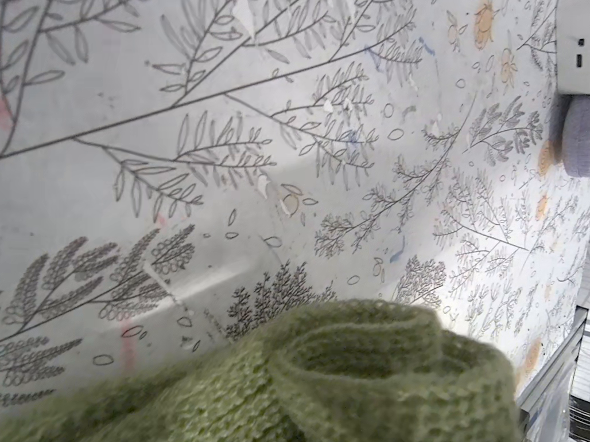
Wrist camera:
* **range to pixel (478, 122):** 0.224m
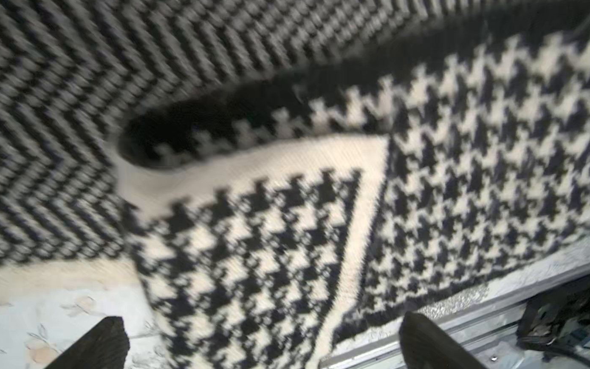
* **range to pixel (501, 185):** 0.216m
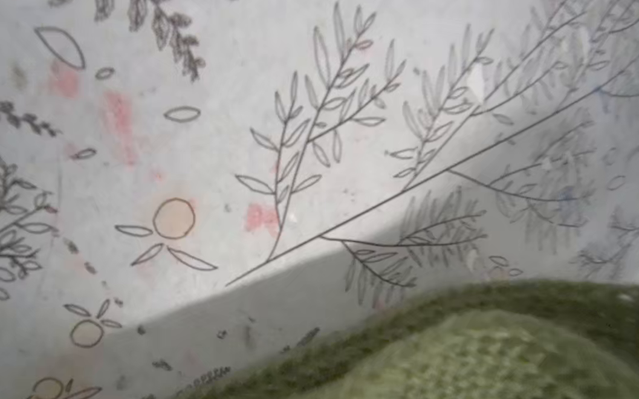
* **range to pixel (5, 61):** 0.060m
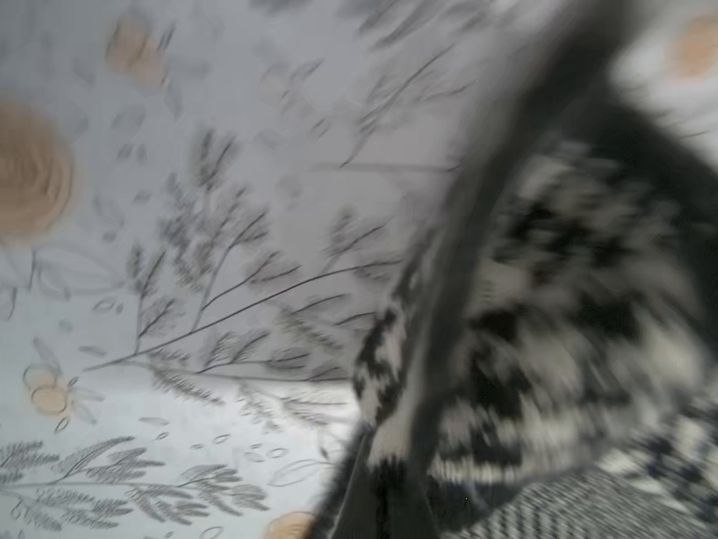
* **range to pixel (398, 21):** 0.094m
